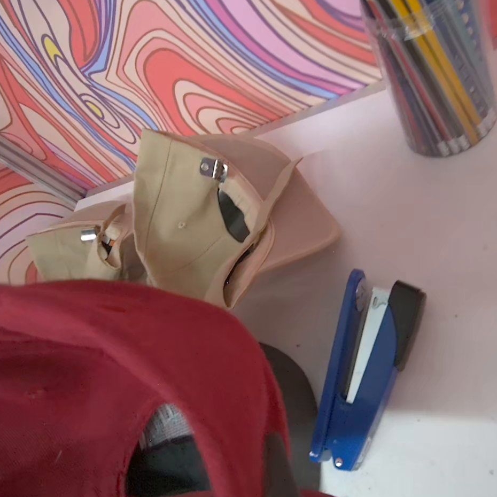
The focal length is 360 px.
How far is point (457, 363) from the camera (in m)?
0.281
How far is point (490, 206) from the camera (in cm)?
31.6
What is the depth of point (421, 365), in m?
0.295
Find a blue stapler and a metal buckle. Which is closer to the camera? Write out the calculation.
Blue stapler: pixel (379, 320), depth ≈ 30.6 cm
Metal buckle: pixel (211, 167), depth ≈ 39.2 cm
Compare the depths: 30.6 < 39.2
Closer to the camera: blue stapler
